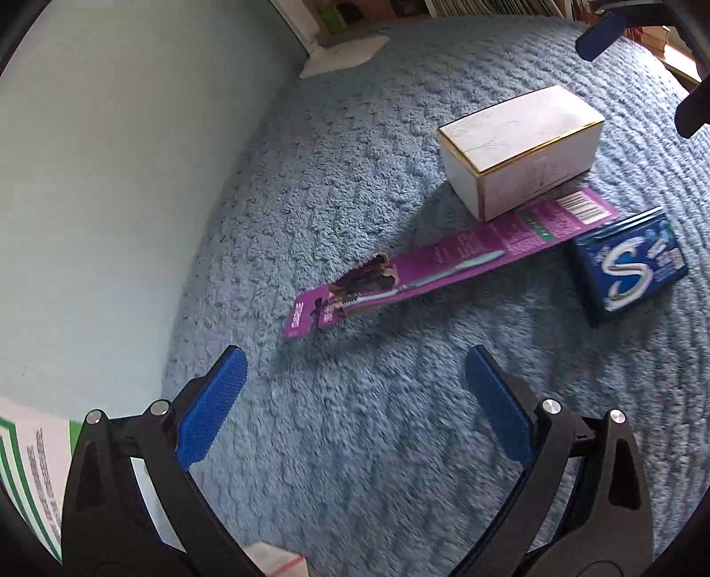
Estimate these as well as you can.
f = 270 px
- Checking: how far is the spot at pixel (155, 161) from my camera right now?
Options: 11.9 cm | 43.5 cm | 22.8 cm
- 22.8 cm
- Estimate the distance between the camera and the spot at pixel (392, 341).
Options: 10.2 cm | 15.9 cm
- 15.9 cm
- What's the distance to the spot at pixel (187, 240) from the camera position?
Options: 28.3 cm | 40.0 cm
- 28.3 cm
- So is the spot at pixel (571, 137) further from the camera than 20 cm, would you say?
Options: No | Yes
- No
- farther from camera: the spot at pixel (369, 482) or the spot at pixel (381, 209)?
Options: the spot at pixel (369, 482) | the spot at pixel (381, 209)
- the spot at pixel (381, 209)
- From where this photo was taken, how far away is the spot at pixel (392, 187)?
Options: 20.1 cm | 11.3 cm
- 20.1 cm
